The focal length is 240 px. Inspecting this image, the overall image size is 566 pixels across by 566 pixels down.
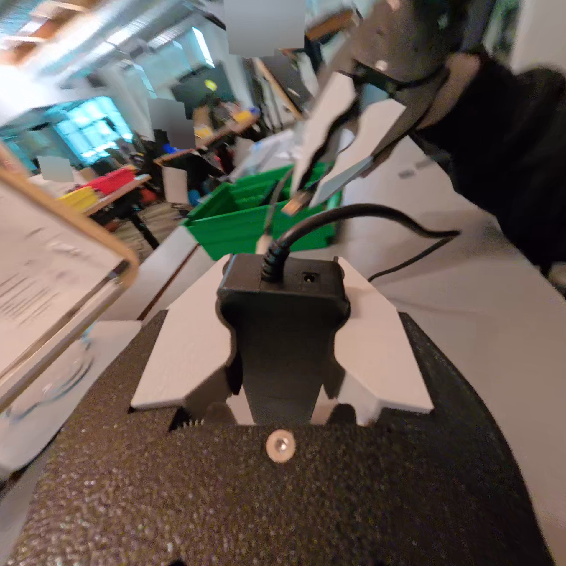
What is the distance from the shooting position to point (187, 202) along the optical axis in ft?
10.975

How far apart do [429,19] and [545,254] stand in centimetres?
28.2

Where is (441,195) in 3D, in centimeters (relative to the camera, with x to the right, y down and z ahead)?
(29.2, -16.2, 43.6)

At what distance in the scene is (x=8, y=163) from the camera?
15.763 ft

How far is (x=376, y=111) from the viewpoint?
19.2 cm

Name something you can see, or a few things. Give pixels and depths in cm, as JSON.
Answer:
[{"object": "plug", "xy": [295, 203], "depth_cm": 22.7}, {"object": "black USB hub", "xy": [281, 315], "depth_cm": 8.7}, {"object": "white table", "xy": [444, 321], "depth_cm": 25.4}]

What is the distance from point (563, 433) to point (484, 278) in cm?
16.2

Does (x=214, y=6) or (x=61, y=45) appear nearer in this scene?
(x=214, y=6)

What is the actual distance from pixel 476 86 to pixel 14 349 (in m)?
0.528

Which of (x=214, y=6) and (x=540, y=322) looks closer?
(x=540, y=322)

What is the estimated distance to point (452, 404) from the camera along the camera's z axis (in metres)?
0.062

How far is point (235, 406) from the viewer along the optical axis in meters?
0.258

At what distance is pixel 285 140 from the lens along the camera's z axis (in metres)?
1.451

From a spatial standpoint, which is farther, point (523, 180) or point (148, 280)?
point (148, 280)

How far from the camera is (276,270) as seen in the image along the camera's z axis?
0.279 feet

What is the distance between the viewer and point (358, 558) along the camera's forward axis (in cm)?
3.7

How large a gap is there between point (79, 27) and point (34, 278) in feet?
23.525

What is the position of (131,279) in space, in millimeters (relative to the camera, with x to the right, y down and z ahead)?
(-246, -6, 386)
